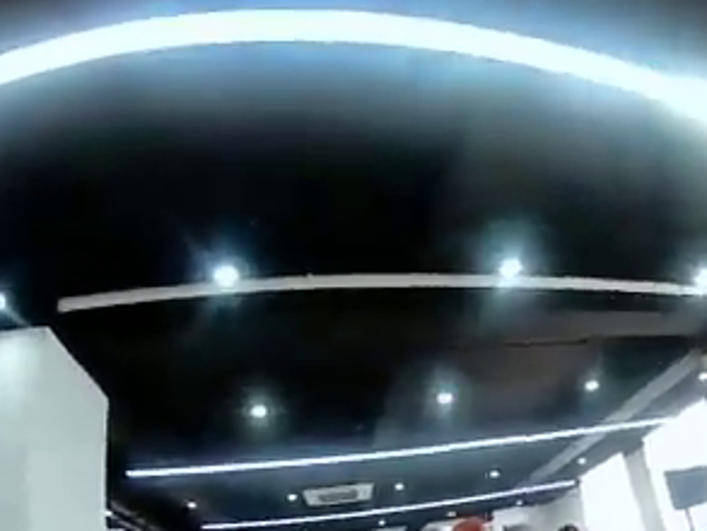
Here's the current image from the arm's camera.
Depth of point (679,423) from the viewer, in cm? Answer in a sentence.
From the viewpoint of this photo, point (679,423) is 526.9 cm away.
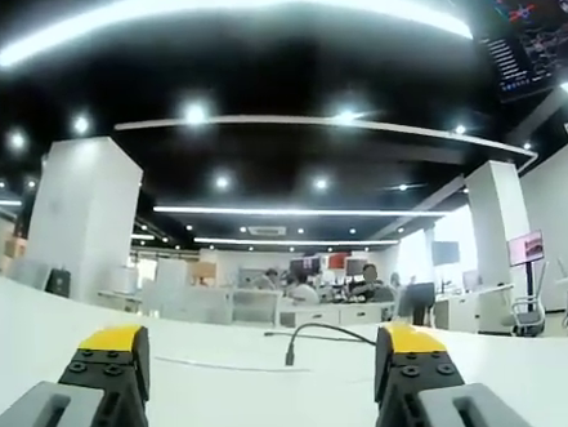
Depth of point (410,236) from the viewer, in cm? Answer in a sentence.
From the viewpoint of this photo, point (410,236) is 594.6 cm away.
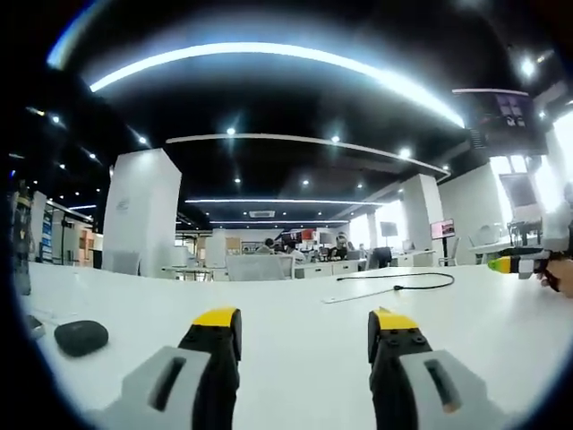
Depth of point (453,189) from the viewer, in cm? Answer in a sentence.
From the viewpoint of this photo, point (453,189) is 408.1 cm away.
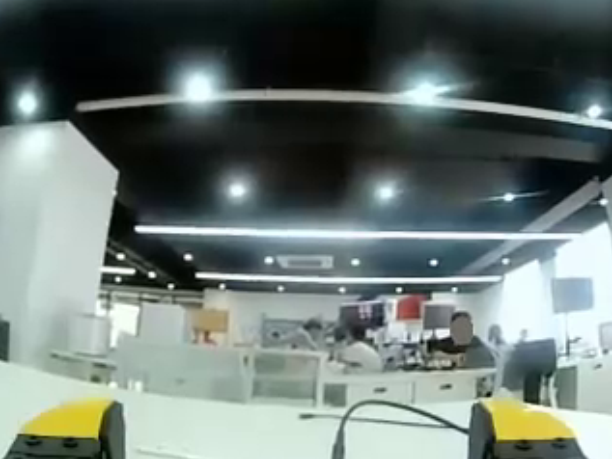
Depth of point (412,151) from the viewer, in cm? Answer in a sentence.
From the viewpoint of this photo, point (412,151) is 389.8 cm away.
